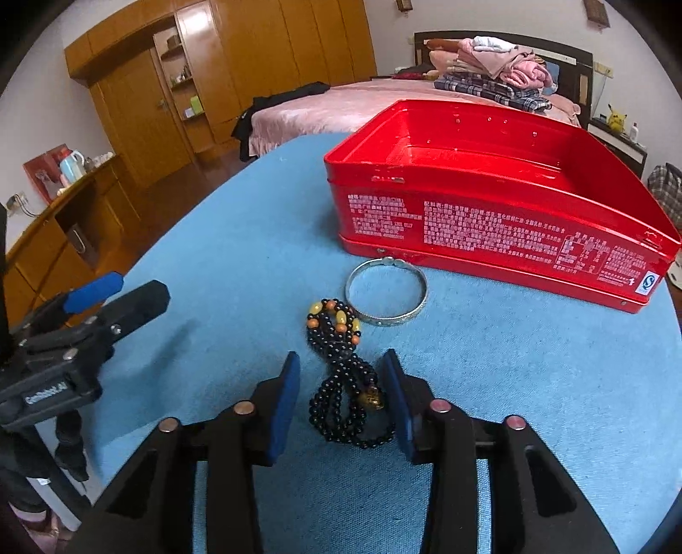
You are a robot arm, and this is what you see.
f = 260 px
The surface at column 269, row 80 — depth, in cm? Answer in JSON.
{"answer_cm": 219.3}

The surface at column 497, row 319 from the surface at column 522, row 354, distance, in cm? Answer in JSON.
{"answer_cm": 2.5}

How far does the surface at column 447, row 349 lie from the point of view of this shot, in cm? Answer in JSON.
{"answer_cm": 12.1}

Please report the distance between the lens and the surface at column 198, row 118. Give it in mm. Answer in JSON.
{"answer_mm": 2206}

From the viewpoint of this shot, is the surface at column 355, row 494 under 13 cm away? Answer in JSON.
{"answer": true}

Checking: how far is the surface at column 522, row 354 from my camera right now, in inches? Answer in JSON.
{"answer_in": 4.2}

